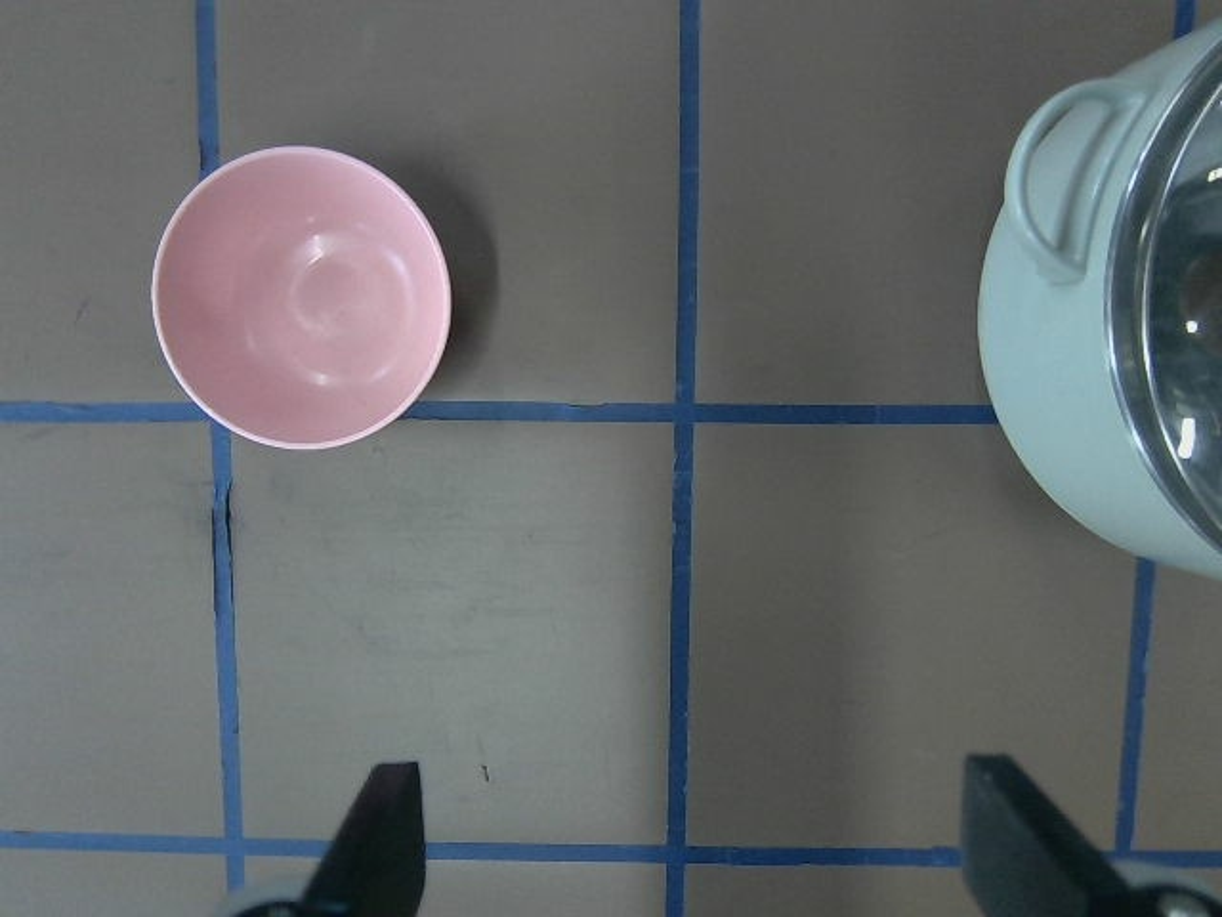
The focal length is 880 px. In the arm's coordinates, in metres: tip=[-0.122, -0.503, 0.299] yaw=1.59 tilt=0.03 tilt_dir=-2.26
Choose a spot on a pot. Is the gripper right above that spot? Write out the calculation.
Pot: at (1100, 285)
Going straight down, the gripper lands at: (653, 522)
Error right in the image ~ 0.157 m
Error up in the image ~ 0.105 m
Image right, in the arm's axes = (cos(yaw), sin(yaw)) = (cos(1.59), sin(1.59)) = (-0.019, 1.000)
Image up, in the arm's axes = (-sin(yaw), cos(yaw)) = (-1.000, -0.019)
Move = error right * image right + error up * image up = 0.157 * (-0.019, 1.000) + 0.105 * (-1.000, -0.019) = (-0.108, 0.155) m
New position = tip + move = (-0.122, -0.503) + (-0.108, 0.155) = (-0.230, -0.348) m
Length of the move = sqrt((-0.108)**2 + 0.155**2) = 0.189 m
Lined up (within 0.02 m)? 0.189 >= 0.02, so no
